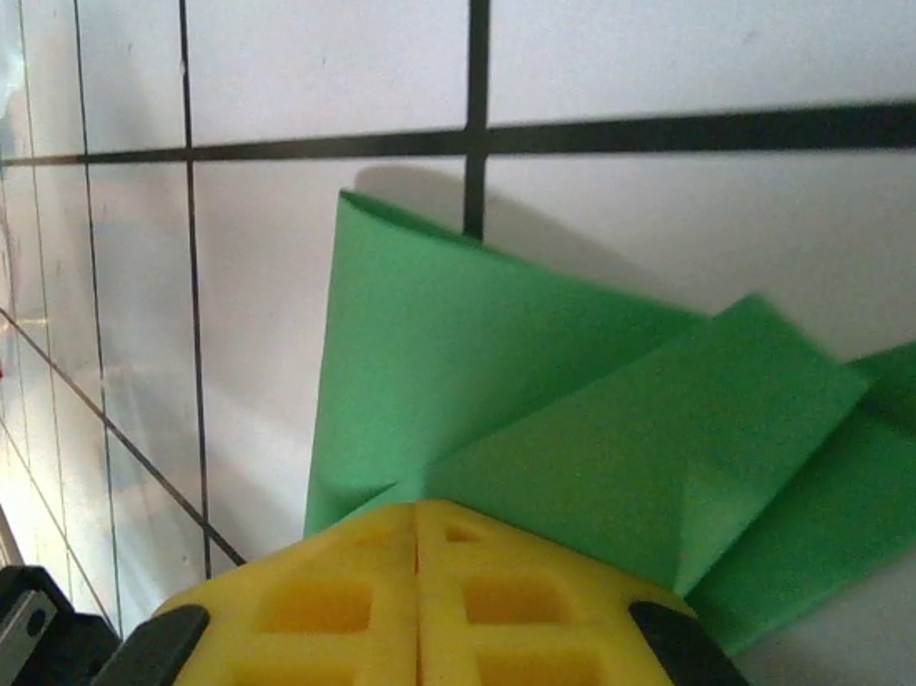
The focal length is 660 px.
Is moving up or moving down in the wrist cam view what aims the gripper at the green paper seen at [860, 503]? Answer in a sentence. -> In the wrist camera frame, the gripper points at the green paper seen at [860, 503] by going up.
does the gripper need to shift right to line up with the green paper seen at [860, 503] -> yes
